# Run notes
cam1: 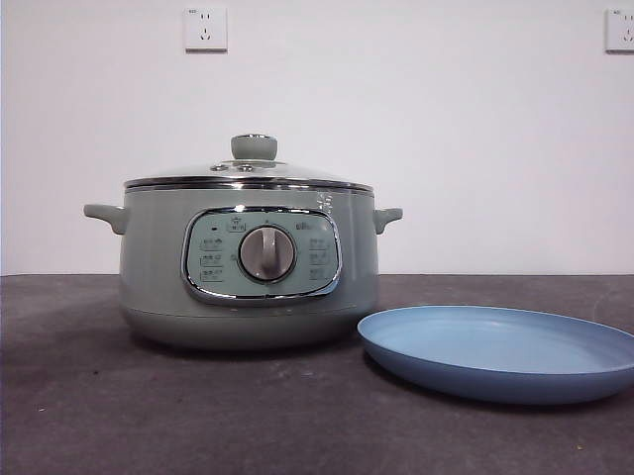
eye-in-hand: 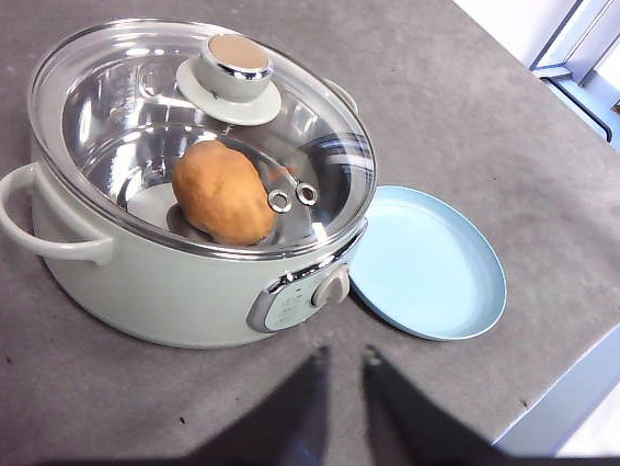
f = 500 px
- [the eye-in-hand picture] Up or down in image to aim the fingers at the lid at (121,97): up
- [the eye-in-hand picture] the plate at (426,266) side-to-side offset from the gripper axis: 8.7 cm to the right
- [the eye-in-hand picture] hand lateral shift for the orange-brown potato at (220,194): 9.2 cm to the left
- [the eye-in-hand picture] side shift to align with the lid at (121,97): 17.0 cm to the left
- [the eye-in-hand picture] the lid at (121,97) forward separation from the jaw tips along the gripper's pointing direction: 28.1 cm
